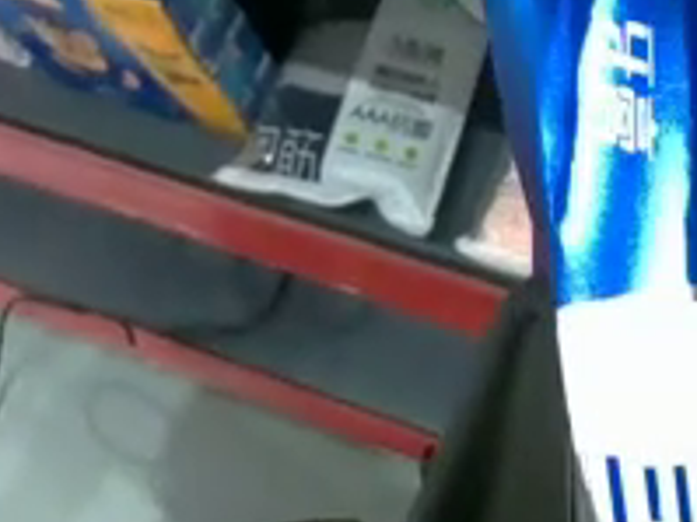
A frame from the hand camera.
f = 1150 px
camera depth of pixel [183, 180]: 80 centimeters.
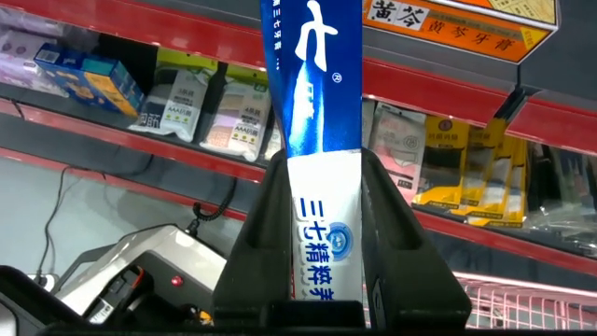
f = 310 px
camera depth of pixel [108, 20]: 32 centimeters.
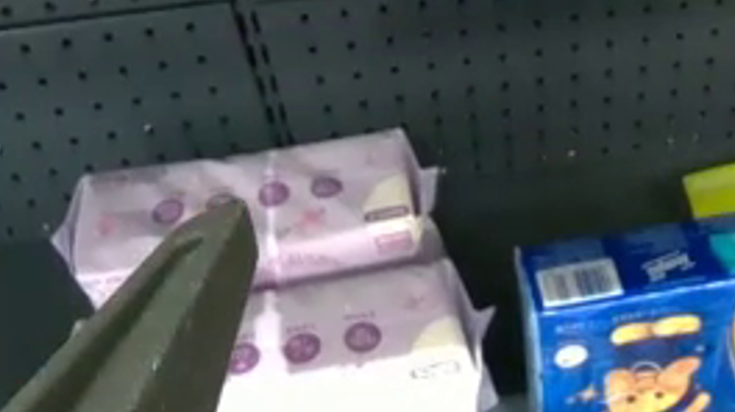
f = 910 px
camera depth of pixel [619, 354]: 44 centimeters.
